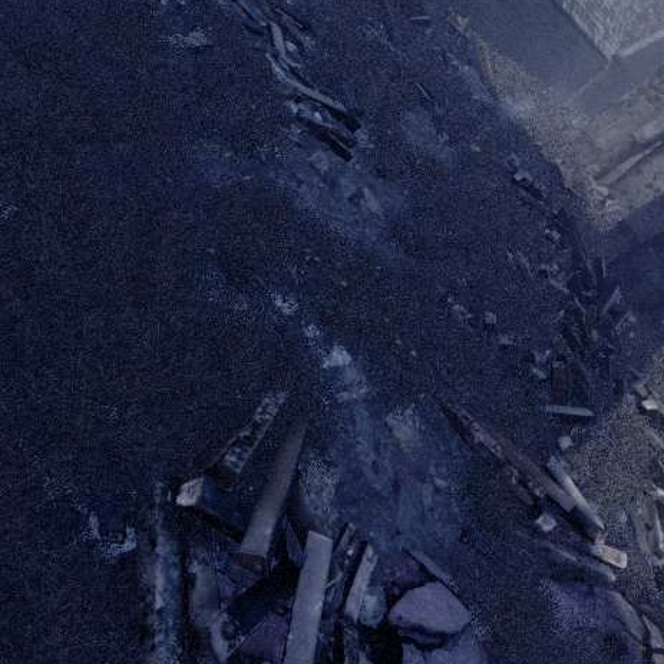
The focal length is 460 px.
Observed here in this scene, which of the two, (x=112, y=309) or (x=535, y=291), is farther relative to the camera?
(x=535, y=291)

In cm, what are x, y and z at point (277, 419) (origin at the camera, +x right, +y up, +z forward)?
(-47, -76, 389)

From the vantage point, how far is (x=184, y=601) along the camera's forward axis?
94.9 inches

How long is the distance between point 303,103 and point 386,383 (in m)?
4.87

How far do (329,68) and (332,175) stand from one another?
2488 millimetres

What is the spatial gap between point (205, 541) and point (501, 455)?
3.55 metres

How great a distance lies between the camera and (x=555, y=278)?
1035 centimetres

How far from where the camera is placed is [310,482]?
378 cm

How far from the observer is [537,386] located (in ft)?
22.0

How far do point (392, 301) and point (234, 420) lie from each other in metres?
2.63

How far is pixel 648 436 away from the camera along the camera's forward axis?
828 cm

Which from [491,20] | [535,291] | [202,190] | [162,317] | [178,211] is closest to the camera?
[162,317]

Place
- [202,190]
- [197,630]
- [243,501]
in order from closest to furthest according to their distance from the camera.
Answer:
1. [197,630]
2. [243,501]
3. [202,190]

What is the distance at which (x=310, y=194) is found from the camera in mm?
6207

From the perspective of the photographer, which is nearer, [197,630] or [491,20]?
[197,630]

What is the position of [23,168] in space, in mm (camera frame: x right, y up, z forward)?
(-2218, 1165, 3262)

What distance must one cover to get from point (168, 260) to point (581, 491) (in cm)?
587

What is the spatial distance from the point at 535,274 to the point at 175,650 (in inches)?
355

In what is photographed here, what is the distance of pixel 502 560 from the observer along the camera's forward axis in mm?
4655

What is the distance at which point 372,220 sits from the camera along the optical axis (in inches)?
272

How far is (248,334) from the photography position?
3776 mm

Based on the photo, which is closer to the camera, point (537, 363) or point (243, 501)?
point (243, 501)

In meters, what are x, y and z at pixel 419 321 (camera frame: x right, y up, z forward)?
(1.07, 0.11, 5.77)
